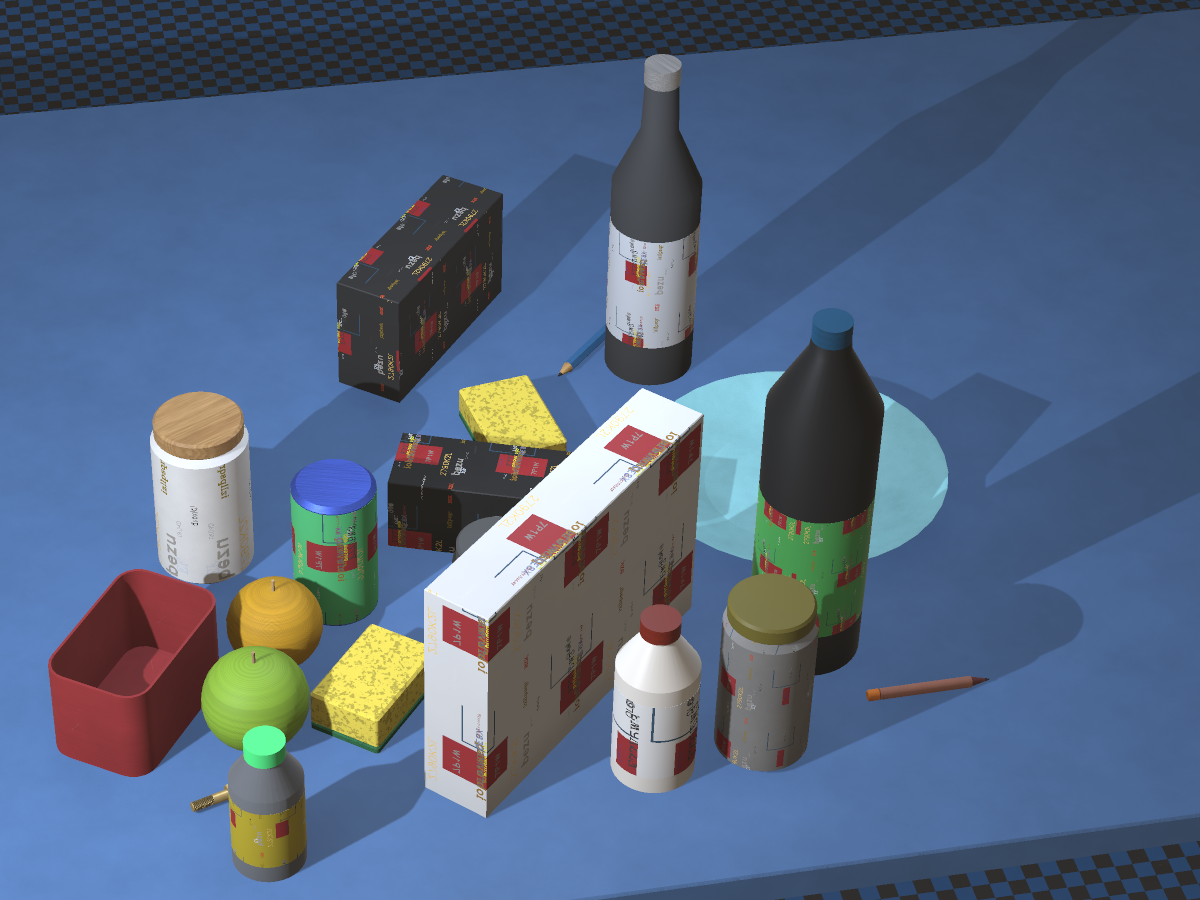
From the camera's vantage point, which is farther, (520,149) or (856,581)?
(520,149)

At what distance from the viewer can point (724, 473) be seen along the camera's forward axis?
265.8 cm

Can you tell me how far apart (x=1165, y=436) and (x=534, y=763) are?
67.4 centimetres

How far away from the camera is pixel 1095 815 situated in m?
2.37

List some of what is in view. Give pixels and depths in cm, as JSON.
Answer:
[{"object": "box", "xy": [557, 599], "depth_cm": 230.9}, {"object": "can", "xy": [336, 538], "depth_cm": 244.2}]

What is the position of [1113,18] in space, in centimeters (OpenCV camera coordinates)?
(52.1, -43.8, 324.8)

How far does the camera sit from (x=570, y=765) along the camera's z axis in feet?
7.85

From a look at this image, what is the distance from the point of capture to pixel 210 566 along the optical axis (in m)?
2.52

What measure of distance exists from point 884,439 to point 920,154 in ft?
1.49

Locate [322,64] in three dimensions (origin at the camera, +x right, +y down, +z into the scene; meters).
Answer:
(-0.374, -0.520, 4.312)

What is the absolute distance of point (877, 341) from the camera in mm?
2813

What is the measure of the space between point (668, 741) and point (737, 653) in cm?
8.4

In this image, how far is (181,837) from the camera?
7.621 ft

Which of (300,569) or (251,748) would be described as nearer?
(251,748)

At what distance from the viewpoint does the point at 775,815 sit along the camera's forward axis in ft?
7.74

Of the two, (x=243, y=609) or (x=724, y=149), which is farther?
(x=724, y=149)

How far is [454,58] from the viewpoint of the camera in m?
4.33

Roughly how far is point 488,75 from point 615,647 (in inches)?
34.43
